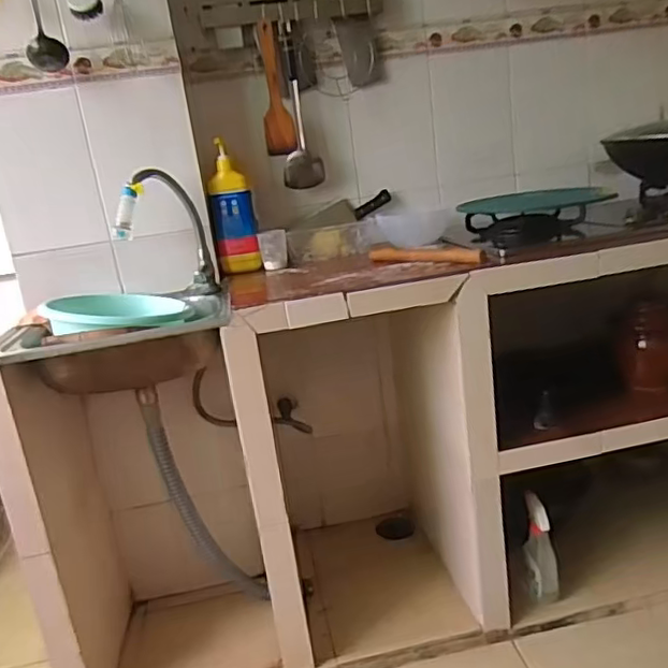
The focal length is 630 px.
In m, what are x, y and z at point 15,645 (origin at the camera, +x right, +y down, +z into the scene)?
(-0.796, 0.780, 1.568)

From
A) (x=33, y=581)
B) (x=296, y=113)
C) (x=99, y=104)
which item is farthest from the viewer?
(x=296, y=113)

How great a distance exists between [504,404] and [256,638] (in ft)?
2.368

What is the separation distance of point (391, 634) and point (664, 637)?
543 millimetres

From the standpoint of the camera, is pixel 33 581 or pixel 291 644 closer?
pixel 33 581

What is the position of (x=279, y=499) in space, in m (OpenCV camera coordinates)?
(-0.098, 0.301, 1.136)

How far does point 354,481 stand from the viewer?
69.46 inches

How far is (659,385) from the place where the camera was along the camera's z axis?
1.390m

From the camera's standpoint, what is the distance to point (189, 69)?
4.616 feet

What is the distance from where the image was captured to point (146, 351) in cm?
106.7

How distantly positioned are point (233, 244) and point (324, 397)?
0.519 meters

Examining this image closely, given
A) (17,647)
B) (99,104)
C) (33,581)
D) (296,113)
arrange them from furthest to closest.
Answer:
(17,647)
(296,113)
(99,104)
(33,581)

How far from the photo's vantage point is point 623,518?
157.6 cm

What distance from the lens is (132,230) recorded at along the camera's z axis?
1200mm

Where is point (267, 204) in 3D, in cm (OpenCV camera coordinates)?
(-15.9, -31.2, 151.3)

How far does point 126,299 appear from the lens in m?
1.232

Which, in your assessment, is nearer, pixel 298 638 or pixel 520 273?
pixel 520 273

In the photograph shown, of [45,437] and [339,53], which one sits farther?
[339,53]

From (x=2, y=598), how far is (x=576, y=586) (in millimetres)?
1470

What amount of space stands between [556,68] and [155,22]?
98.6cm

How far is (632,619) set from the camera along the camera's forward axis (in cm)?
129.6

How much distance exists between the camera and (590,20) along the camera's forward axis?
156.0 centimetres

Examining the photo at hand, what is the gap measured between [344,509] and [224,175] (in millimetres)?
974
